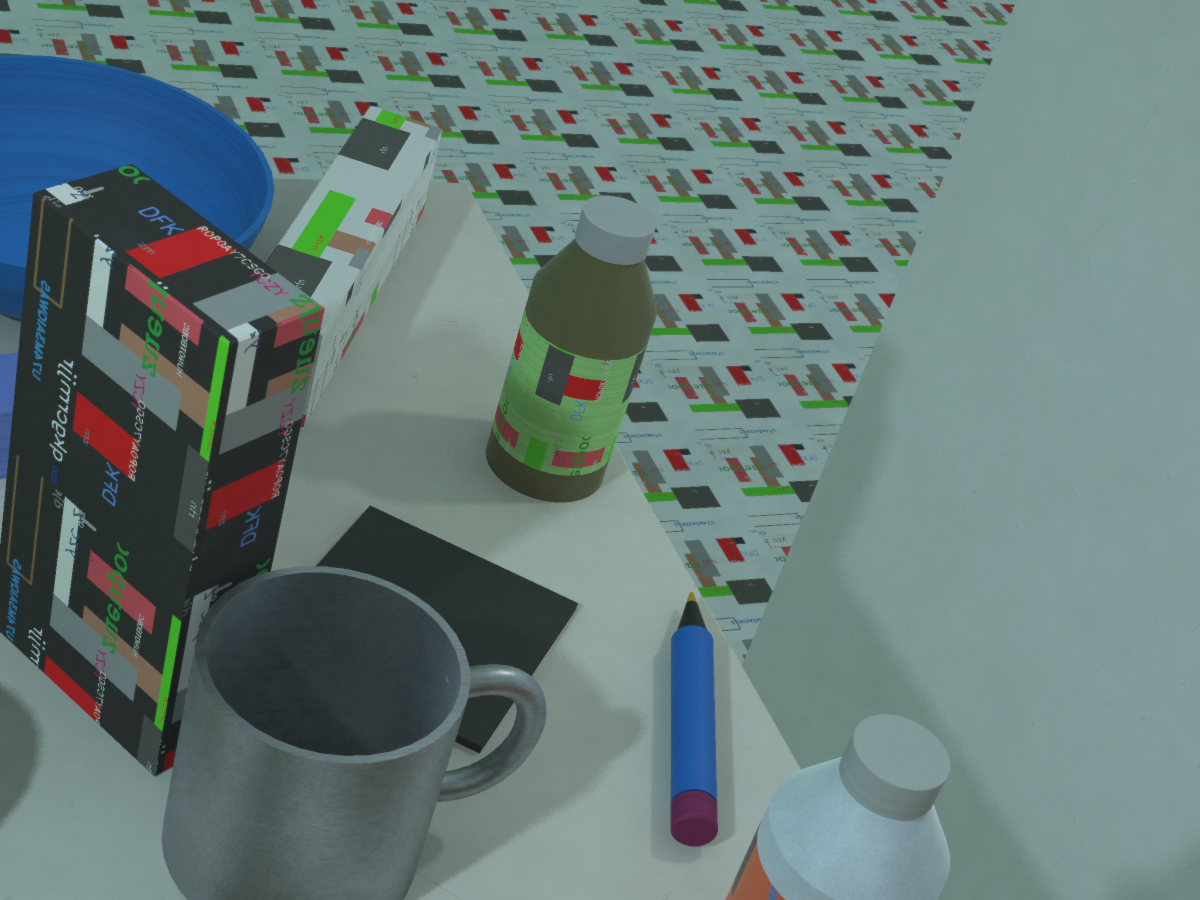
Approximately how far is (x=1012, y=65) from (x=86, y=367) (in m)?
0.659

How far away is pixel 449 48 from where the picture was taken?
288.8 cm

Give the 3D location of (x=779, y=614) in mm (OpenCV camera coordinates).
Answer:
(124, 113, 1347)

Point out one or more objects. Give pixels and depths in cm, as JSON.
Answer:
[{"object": "mug", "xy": [333, 698], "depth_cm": 66.3}, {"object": "marker", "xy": [693, 731], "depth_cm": 71.5}]

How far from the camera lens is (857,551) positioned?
4.120 ft

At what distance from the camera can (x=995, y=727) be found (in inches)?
44.57

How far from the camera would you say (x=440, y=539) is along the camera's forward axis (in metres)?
0.783

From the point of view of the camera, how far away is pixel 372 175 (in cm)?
90.2

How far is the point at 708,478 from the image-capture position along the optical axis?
86.99 inches

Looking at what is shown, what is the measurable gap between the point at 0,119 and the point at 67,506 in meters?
0.329

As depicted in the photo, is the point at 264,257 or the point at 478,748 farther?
the point at 264,257

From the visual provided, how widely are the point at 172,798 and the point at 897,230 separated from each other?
2.289 metres

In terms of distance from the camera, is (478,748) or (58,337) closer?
(58,337)

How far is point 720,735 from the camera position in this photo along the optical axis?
74.1cm

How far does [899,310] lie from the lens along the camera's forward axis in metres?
1.203

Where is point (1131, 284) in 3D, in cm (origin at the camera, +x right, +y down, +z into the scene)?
(27.6, -8.6, 101.4)

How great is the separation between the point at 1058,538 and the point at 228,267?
62.3cm

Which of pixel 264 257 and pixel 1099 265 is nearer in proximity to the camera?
pixel 264 257
